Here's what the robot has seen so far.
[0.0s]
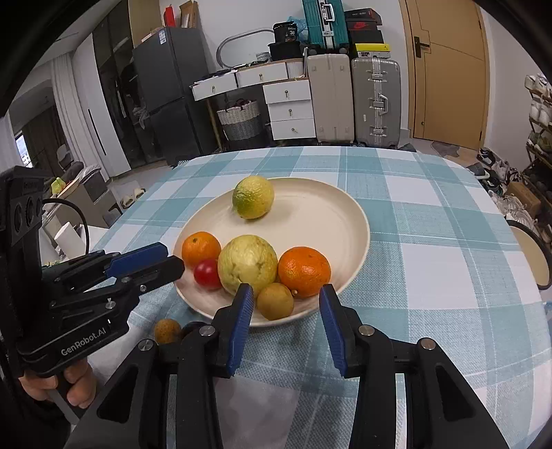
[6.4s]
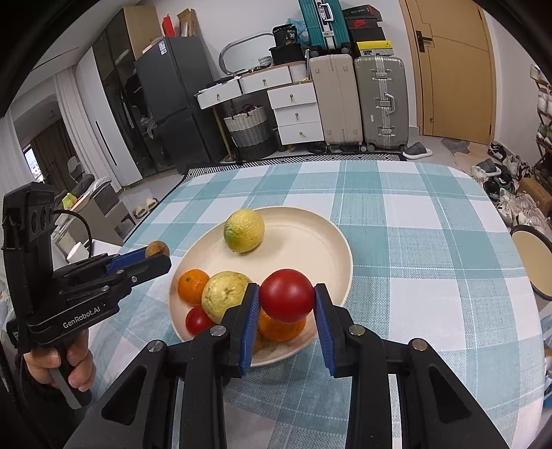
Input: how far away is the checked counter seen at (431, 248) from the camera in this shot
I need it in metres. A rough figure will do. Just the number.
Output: 0.2
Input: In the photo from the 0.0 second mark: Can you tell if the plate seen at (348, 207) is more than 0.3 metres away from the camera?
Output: Nope.
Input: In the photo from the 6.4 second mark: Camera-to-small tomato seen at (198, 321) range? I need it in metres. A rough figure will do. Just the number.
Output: 0.2
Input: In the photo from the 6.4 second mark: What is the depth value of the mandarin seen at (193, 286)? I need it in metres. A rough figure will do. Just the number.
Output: 0.2
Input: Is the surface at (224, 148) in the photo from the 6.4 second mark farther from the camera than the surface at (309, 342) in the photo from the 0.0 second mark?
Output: Yep.
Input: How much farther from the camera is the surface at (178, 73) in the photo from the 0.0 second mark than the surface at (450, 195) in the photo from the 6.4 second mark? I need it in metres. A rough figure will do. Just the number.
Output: 1.0
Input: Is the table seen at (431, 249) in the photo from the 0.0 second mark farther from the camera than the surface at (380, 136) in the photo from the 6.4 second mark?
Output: Nope.
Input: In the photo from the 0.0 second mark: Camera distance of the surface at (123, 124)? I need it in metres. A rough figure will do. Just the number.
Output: 1.8
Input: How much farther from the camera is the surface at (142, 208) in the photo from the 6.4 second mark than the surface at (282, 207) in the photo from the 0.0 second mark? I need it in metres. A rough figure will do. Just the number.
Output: 1.4
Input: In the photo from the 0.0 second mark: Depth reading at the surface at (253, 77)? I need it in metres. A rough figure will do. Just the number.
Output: 1.3
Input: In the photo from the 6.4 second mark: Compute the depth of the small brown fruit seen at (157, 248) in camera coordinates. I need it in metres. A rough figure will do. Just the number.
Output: 0.2
